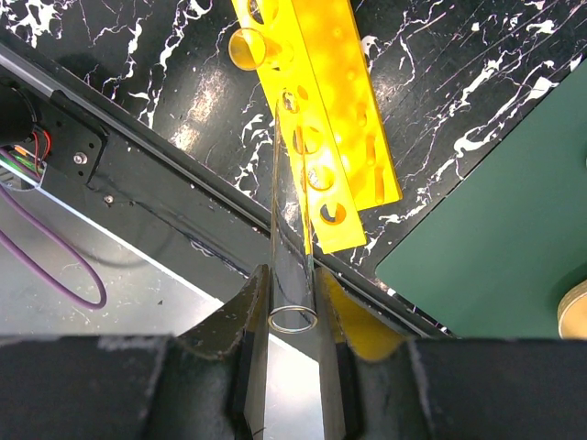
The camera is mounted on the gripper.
what is distance of the spot at pixel x=428, y=43 to the camera
~12.3 in
what is distance of the rack seen at x=321, y=120 to the camera
~10.5 in
what is distance of the spot at pixel x=41, y=98 to the camera
~14.8 in
what is distance of the spot at pixel x=445, y=89 to the camera
~12.9 in
